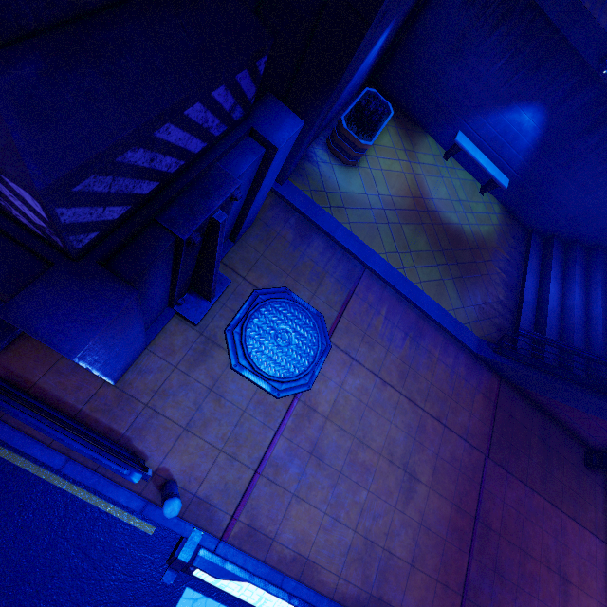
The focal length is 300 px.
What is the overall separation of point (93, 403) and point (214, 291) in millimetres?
2443

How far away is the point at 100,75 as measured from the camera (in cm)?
188

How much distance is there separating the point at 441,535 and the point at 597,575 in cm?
529

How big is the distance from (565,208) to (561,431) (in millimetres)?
7289

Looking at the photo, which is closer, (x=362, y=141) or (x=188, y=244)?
(x=188, y=244)

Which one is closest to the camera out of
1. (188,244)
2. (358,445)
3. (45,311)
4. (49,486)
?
(45,311)

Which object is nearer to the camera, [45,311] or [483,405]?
[45,311]

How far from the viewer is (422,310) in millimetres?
7848

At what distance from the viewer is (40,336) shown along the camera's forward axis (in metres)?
2.31

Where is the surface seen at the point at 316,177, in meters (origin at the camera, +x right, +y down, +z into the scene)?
(0.32, -3.18, 7.68)

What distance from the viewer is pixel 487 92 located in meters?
9.00

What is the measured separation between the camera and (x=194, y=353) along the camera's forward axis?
5.29 m

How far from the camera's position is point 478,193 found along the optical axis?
35.4 feet

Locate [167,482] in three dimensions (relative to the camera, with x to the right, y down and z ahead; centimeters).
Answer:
(-201, 263, 447)

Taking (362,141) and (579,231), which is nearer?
(362,141)

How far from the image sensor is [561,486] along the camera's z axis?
8141 millimetres

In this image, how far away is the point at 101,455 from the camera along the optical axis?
3.37 m

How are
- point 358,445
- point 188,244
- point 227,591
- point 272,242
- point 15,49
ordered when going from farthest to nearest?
point 272,242, point 358,445, point 227,591, point 188,244, point 15,49

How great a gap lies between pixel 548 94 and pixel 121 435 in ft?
42.3

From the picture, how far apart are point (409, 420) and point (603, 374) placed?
19.6ft

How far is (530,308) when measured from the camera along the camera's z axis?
967cm

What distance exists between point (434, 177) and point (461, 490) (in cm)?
890

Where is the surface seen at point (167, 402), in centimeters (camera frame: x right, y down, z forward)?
(-219, 160, 489)
